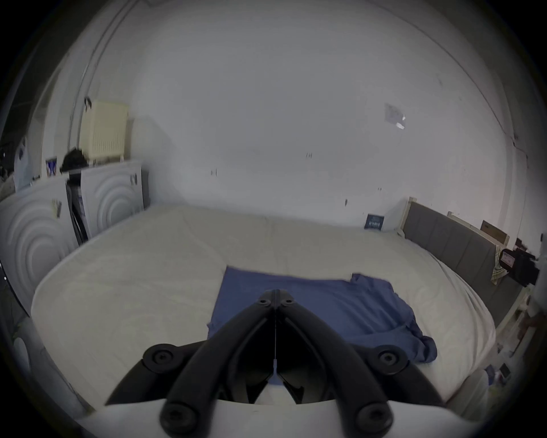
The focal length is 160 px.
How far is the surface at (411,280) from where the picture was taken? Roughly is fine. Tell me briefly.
22 inches or so.
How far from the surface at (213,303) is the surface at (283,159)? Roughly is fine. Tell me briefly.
Close to 37 inches.
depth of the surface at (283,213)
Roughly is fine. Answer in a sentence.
It's roughly 46 inches from the lens.
